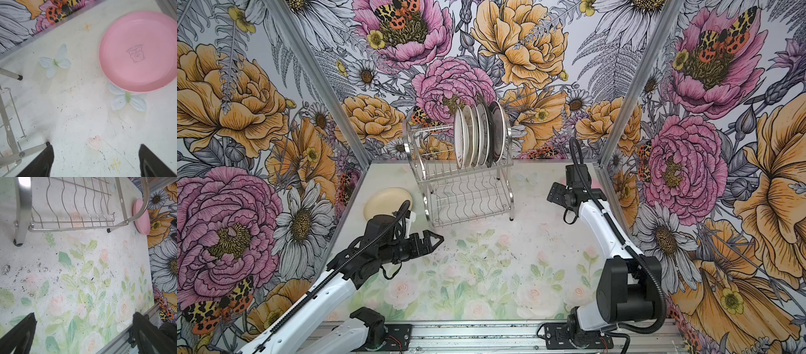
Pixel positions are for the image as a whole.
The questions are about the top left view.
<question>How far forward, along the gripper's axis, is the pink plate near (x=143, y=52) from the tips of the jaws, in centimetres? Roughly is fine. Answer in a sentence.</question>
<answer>Only counting the approach direction, the pink plate near (x=143, y=52) is forward of the fingertip plane by 22cm.</answer>
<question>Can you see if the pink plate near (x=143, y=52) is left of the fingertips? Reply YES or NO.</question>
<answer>NO</answer>
